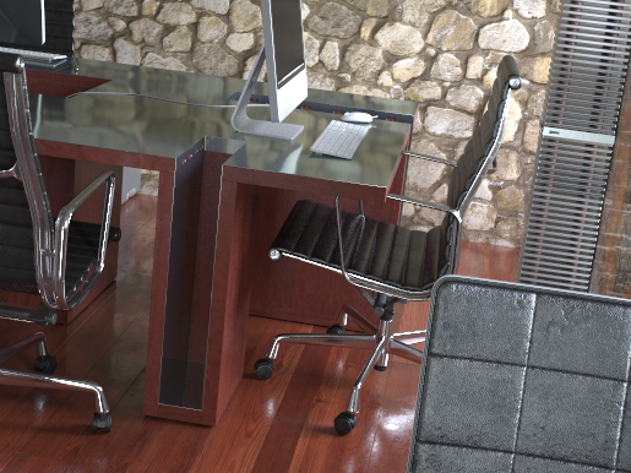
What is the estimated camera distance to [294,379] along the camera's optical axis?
3.32m

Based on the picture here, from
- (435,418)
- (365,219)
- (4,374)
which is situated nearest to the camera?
(435,418)

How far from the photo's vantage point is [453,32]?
4.63 metres

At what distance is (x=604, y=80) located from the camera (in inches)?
67.1

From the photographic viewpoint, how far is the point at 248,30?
477cm

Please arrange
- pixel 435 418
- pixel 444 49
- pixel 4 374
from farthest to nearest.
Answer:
pixel 444 49 > pixel 4 374 > pixel 435 418

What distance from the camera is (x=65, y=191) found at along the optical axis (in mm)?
3393

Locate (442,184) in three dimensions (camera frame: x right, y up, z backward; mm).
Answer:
(569, 233, -4824)

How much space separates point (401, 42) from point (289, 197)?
4.45ft

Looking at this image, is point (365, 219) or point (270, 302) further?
point (270, 302)

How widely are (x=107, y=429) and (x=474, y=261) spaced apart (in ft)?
7.08

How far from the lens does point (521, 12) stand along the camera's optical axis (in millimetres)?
4558

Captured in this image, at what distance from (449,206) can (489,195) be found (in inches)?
73.0

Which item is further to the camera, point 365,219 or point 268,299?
point 268,299

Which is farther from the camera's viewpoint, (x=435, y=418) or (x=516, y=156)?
(x=516, y=156)

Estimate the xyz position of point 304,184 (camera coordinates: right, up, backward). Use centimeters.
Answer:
(-3, 13, -273)

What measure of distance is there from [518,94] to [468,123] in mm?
250

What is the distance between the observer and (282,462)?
2.83m

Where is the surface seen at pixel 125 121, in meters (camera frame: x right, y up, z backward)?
(-0.54, 0.33, -3.11)

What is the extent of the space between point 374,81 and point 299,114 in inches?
52.6

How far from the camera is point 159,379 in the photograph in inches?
116

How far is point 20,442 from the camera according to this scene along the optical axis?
2794mm

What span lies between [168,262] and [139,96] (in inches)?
33.3
